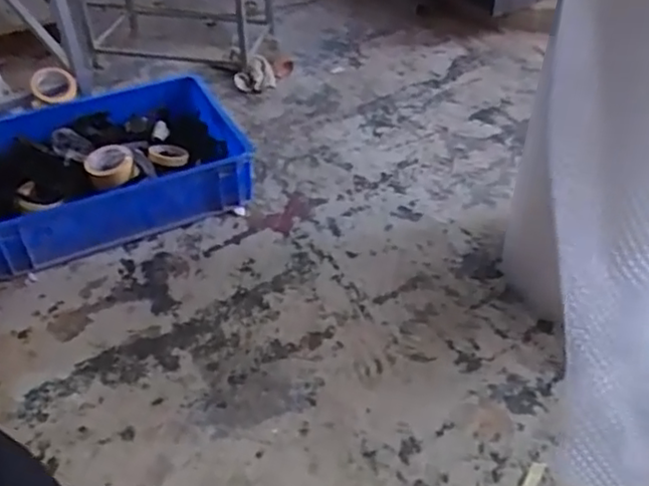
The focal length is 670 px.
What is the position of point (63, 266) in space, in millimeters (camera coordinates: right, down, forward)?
(-563, 51, 1455)

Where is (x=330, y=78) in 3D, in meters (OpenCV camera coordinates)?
(0.017, -0.520, 2.130)

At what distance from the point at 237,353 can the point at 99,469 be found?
1.010 ft

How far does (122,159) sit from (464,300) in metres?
0.85

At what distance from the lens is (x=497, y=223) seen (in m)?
1.50

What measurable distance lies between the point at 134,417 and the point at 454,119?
1207mm

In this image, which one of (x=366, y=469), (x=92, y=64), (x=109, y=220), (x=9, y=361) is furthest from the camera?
(x=92, y=64)

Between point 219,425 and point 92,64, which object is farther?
point 92,64

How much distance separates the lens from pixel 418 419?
3.797ft

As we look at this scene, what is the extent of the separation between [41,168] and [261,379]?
79.1 centimetres

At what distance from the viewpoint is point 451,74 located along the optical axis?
2.12 m

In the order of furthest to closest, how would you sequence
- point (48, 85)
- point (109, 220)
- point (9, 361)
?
point (48, 85)
point (109, 220)
point (9, 361)

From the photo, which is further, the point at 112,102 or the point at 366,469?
the point at 112,102

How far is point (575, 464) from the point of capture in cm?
108.4

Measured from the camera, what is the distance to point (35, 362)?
4.249 ft

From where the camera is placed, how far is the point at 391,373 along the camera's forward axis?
49.26 inches

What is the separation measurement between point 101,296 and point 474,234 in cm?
82.1

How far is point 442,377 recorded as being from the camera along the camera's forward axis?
1244 millimetres

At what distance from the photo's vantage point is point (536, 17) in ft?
7.90

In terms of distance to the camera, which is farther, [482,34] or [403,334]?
[482,34]

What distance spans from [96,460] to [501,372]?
72.7 centimetres

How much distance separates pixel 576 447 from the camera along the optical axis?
1.11 metres

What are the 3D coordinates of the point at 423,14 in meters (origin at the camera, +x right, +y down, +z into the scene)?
(0.341, -0.789, 2.323)
